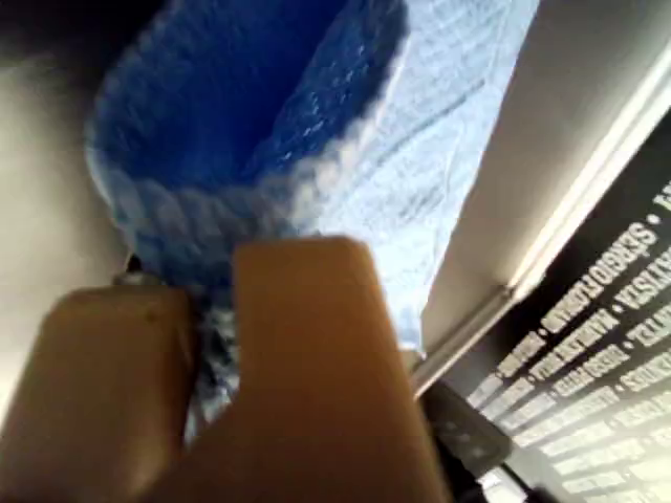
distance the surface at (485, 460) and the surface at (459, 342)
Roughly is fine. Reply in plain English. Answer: Approximately 0.74 m.
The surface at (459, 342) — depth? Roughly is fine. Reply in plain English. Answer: Maybe 0.72 m.
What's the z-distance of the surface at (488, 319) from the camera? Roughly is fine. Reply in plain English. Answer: The surface at (488, 319) sits about 0.72 m away.
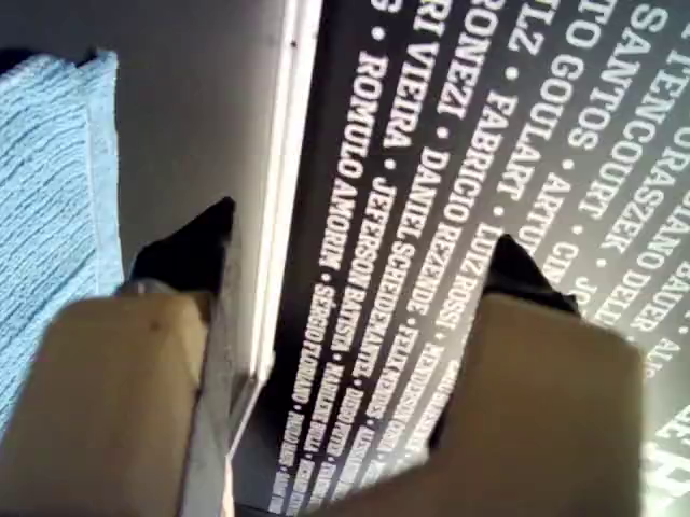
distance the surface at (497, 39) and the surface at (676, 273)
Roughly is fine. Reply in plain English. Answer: Approximately 0.35 m.
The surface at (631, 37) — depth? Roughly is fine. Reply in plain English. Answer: Maybe 0.49 m.
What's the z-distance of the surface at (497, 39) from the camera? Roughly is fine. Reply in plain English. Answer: The surface at (497, 39) sits about 0.51 m away.
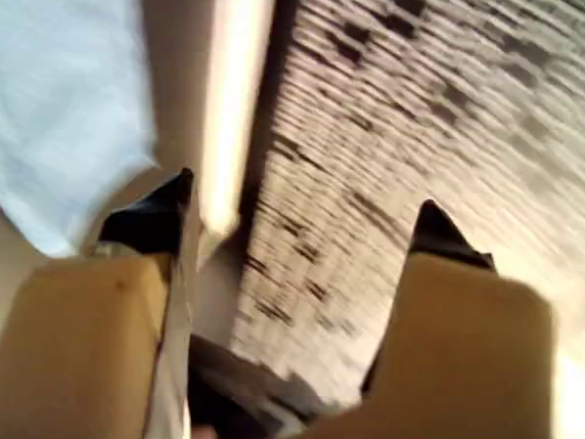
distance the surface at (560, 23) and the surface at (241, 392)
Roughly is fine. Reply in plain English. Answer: Approximately 1.18 m.
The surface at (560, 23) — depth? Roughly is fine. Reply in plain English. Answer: Maybe 0.47 m.
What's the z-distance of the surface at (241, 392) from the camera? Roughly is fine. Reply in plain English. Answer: The surface at (241, 392) sits about 1.39 m away.
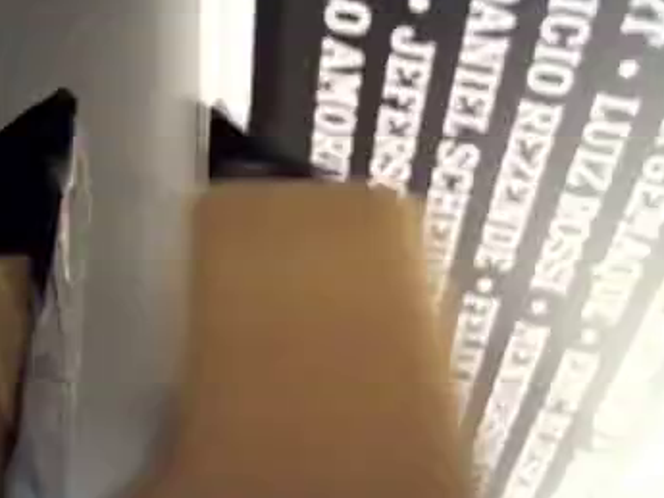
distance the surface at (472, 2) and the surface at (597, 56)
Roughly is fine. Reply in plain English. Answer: Approximately 0.08 m.
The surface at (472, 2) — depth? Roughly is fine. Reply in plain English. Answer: Maybe 0.62 m.
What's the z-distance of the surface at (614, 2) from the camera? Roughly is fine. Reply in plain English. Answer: The surface at (614, 2) sits about 0.60 m away.
